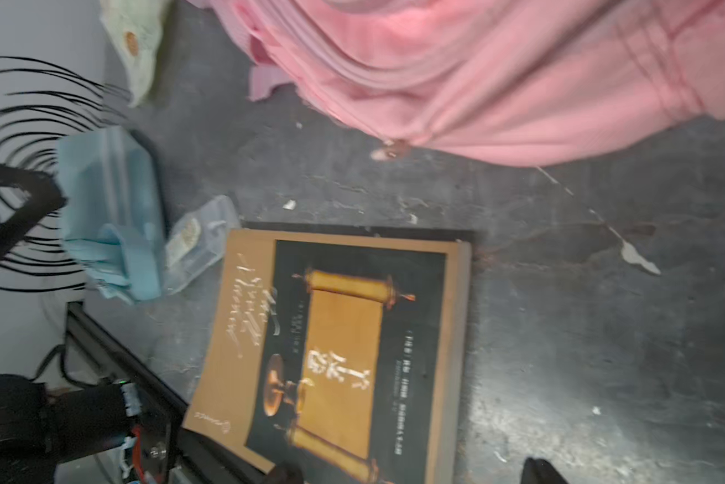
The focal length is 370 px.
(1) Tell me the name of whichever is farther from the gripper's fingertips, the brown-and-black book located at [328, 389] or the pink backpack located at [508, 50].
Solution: brown-and-black book
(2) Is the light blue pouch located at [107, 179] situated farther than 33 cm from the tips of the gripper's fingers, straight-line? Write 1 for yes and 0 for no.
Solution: 1
